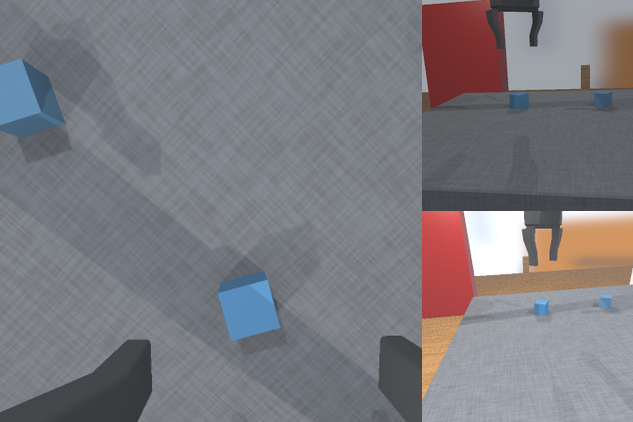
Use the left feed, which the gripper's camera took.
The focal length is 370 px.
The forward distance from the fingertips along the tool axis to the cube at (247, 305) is 10.4 centimetres.
